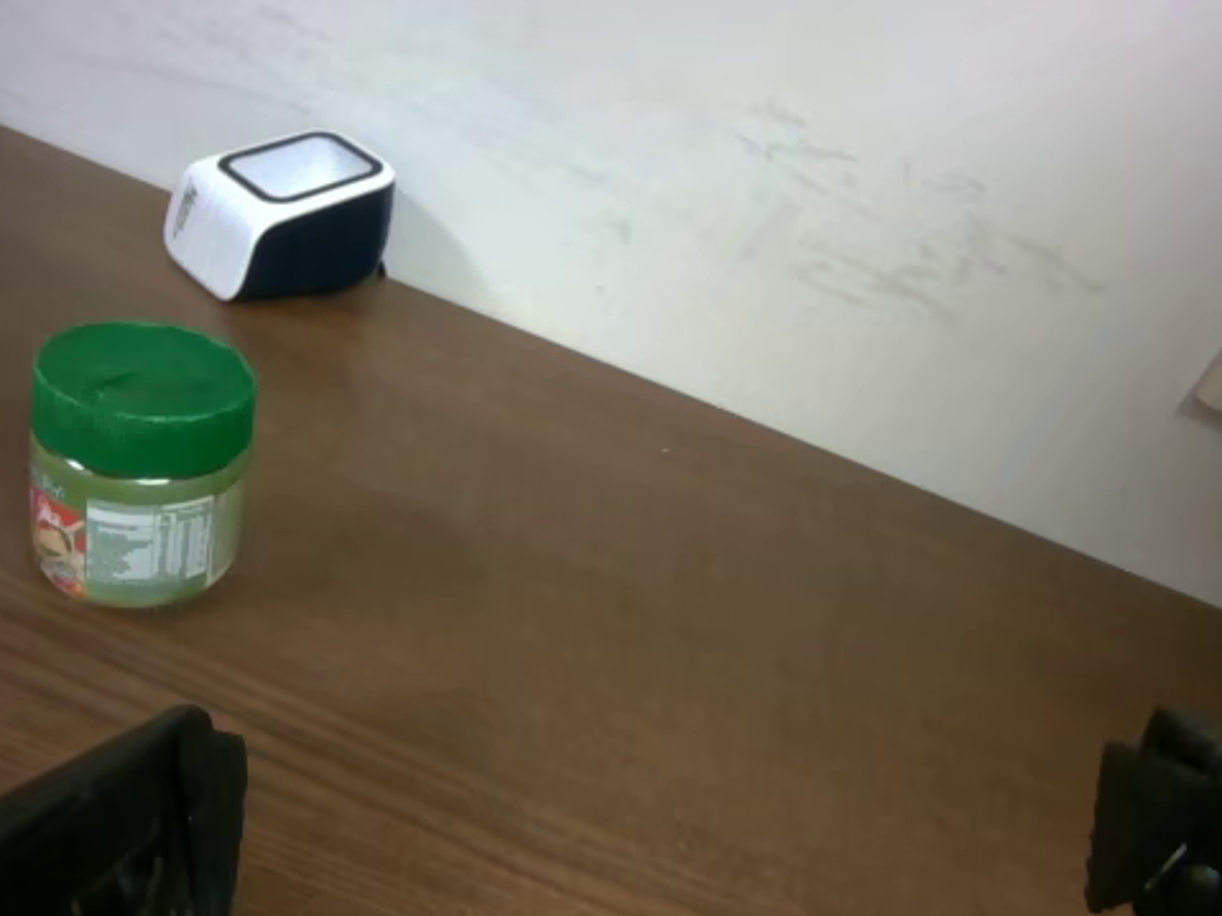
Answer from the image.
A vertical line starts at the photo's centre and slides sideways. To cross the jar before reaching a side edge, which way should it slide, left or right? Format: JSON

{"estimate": "left"}

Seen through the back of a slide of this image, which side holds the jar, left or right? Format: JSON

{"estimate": "right"}

